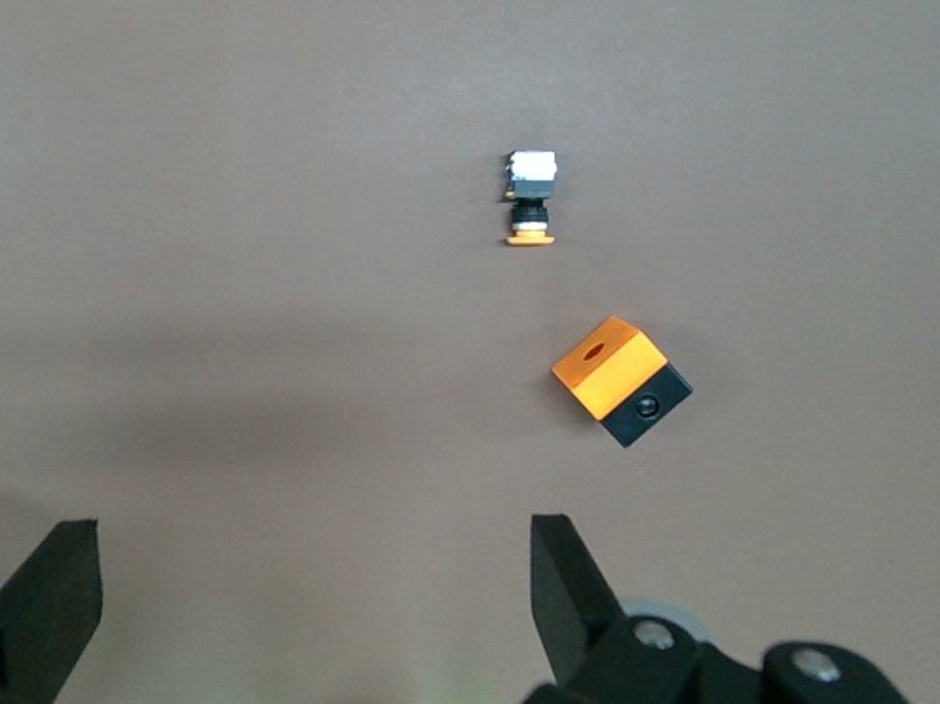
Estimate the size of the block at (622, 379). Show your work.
Actual span ≈ 9.1 cm
Edges: (585, 337), (658, 419)
Span in pixels = √((658 − 585)² + (419 − 337)²) = 110 px
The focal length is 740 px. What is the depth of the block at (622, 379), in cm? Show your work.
Distance from the camera = focal length × actual span / span in pixels = 740 × 9.1 / 110 = 61.2 cm
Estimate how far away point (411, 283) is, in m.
0.646
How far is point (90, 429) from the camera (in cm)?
66.6
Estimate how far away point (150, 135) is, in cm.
64.0
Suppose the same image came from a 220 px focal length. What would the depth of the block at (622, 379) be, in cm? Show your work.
Distance from the camera = focal length × actual span / span in pixels = 220 × 9.1 / 110 = 18.2 cm
